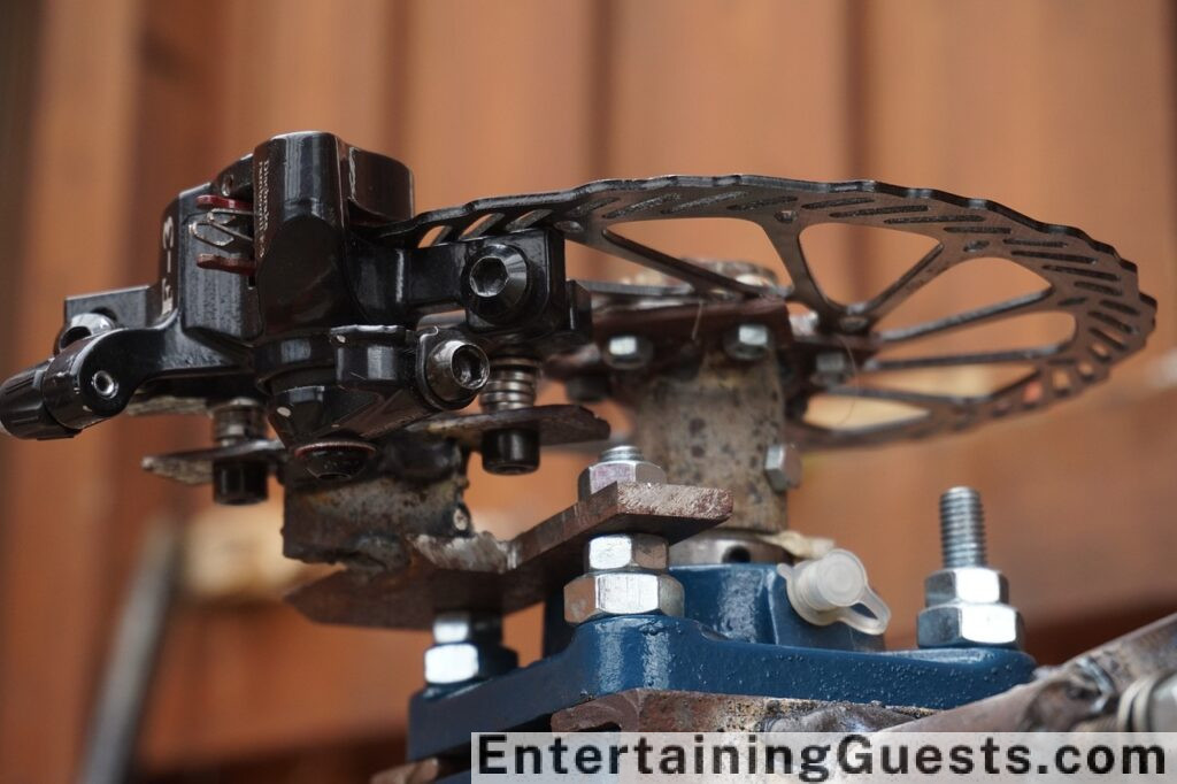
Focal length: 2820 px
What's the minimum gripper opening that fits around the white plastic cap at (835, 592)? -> 1.5 cm
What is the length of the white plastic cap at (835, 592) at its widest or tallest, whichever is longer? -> 2.3 cm
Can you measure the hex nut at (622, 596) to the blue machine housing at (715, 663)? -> 2.1 cm
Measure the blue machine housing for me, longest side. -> 11.4 cm
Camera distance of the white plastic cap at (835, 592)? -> 52.8 cm
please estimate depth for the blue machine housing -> 50.4 cm
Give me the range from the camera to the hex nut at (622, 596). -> 50.3 cm
